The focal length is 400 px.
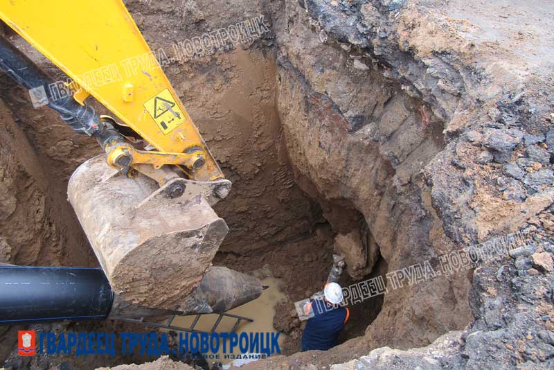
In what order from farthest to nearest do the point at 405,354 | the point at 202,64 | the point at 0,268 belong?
the point at 202,64 > the point at 0,268 > the point at 405,354

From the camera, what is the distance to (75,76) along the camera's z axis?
2.50 m

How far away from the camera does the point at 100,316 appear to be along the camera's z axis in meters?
3.31

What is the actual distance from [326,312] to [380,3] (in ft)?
9.69

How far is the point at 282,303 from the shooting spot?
5.70 m

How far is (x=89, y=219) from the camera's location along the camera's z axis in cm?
294

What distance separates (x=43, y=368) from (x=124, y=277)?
1.90 meters

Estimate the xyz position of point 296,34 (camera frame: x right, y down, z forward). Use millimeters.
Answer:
(204, -1555, 4137)

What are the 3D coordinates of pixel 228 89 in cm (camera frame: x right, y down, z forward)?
(-58, -112, 472)

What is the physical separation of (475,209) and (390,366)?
966 millimetres

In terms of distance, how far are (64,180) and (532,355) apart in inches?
189

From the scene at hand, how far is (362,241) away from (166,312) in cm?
258

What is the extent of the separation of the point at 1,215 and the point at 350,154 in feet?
11.0

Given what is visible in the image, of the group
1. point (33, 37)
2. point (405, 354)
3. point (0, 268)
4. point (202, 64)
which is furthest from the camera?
point (202, 64)

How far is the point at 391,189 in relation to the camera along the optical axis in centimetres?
360

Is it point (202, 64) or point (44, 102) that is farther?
point (202, 64)

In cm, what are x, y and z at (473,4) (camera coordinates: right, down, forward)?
(172, -158, 350)

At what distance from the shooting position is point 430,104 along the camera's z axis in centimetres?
298

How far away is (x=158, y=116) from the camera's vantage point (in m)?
2.94

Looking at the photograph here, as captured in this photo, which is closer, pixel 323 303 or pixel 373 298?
pixel 323 303

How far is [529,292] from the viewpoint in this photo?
1796 mm

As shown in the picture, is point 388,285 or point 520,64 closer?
point 520,64

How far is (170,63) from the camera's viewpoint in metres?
4.45
